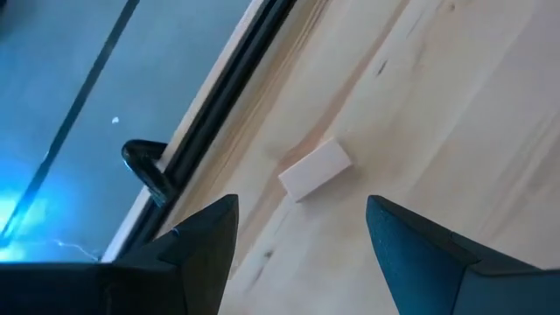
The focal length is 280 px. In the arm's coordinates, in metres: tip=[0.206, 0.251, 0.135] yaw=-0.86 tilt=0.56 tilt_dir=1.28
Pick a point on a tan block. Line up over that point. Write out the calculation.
Tan block: at (316, 169)
Where the gripper would land: (348, 199)
Gap right in the picture ~ -0.025 m
Gap up in the picture ~ 0.027 m
Picture right, in the arm's axes = (cos(yaw), sin(yaw)) = (cos(-0.86), sin(-0.86)) = (0.652, -0.758)
Picture up, in the arm's axes = (-sin(yaw), cos(yaw)) = (0.758, 0.652)
Move = gap right * picture right + gap up * picture up = -0.025 * (0.652, -0.758) + 0.027 * (0.758, 0.652) = (0.004, 0.037) m
Target = tip + move = (0.206, 0.251) + (0.004, 0.037) = (0.210, 0.288) m
Distance to move = sqrt(0.004**2 + 0.037**2) = 0.037 m
Already lined up (within 0.02 m)? 0.037 >= 0.02, so no
